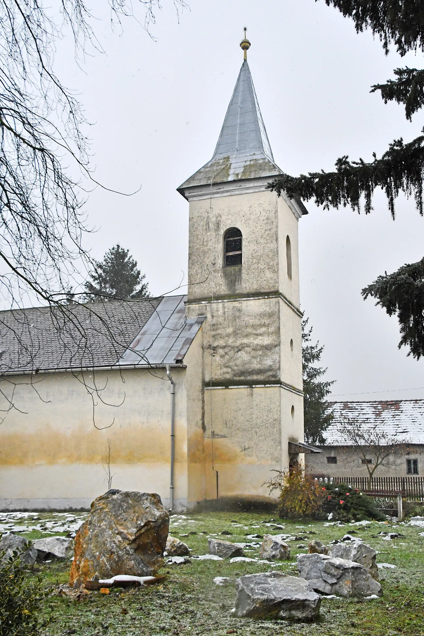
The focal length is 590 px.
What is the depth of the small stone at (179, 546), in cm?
882.0
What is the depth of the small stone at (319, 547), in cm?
792.2
